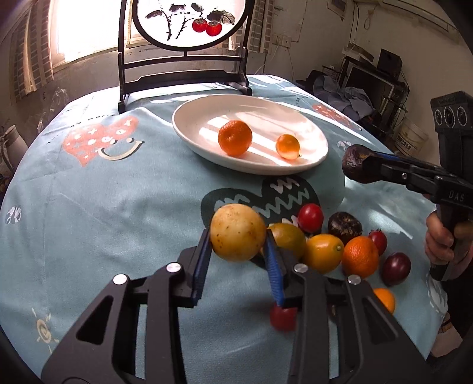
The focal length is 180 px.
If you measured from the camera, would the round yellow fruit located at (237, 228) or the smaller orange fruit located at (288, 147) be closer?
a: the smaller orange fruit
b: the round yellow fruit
b: the round yellow fruit
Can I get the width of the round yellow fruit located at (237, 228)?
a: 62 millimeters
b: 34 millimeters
b: 34 millimeters
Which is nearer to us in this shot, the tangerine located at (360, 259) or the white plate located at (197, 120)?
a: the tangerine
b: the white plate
a: the tangerine
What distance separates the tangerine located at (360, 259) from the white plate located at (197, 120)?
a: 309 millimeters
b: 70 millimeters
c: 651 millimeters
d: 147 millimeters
a: 309 millimeters
